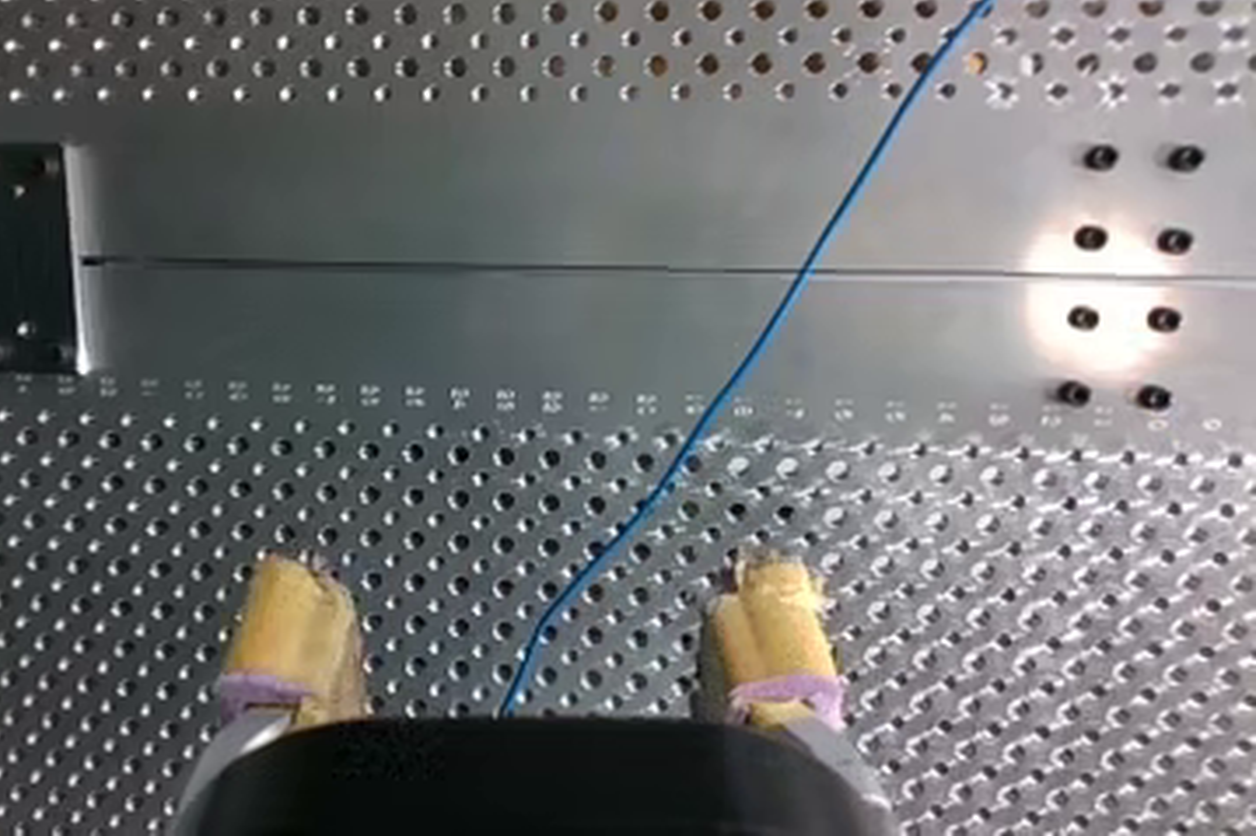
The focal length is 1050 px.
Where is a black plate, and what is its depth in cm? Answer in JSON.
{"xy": [26, 260], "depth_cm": 45.9}
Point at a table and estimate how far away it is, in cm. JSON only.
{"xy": [211, 470], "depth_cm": 47.2}
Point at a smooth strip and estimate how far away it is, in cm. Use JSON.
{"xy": [474, 225], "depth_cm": 43.5}
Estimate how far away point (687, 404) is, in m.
0.438
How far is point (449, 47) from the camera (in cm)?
42.2
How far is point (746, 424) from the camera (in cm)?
43.7
